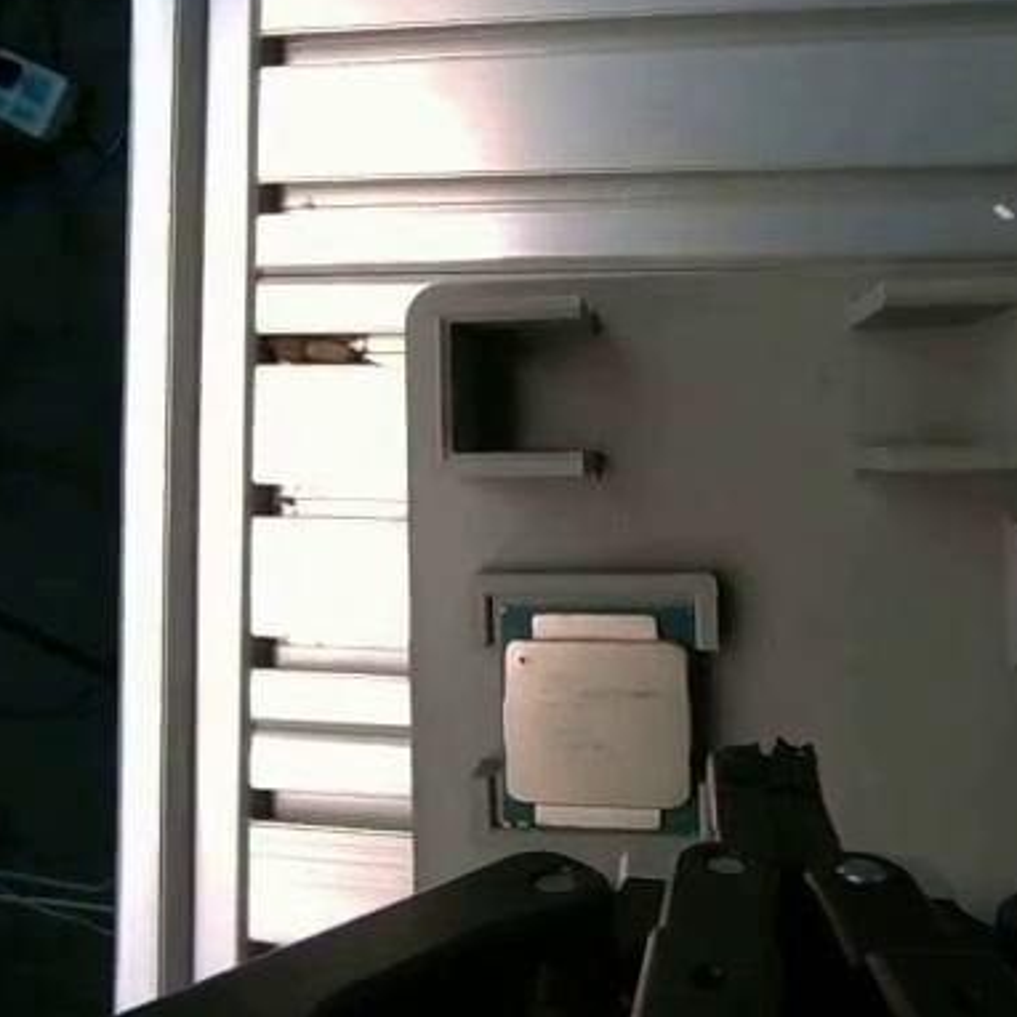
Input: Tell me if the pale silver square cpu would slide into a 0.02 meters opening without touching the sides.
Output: no
